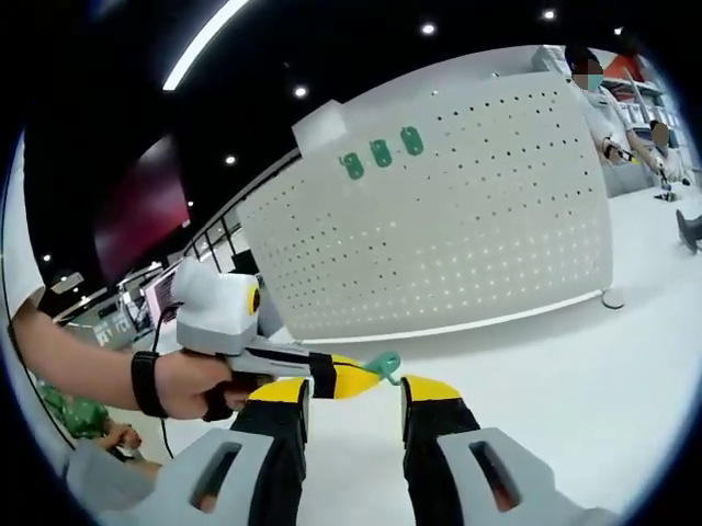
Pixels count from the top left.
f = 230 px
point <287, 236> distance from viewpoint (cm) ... 45.2
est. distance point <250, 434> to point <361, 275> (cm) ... 36.4
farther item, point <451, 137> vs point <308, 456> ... point <451, 137>
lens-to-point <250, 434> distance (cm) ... 5.2
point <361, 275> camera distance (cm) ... 41.1
